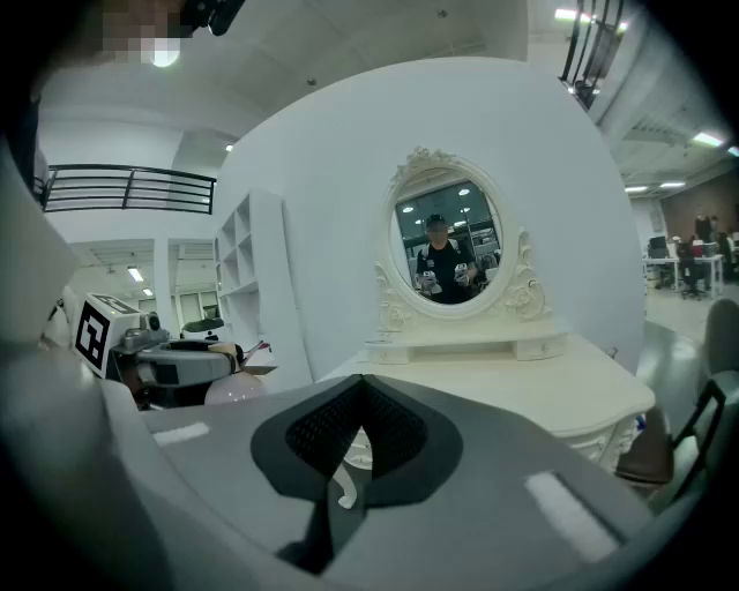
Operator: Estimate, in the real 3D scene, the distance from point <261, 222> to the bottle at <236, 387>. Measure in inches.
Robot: 46.0 in
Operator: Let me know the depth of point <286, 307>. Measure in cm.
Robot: 108.5 cm
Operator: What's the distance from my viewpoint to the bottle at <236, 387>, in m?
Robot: 0.138 m
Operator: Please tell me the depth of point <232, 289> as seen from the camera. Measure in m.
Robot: 1.210 m
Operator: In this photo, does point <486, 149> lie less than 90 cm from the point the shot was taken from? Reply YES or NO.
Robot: YES
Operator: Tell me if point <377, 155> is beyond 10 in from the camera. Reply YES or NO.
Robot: YES
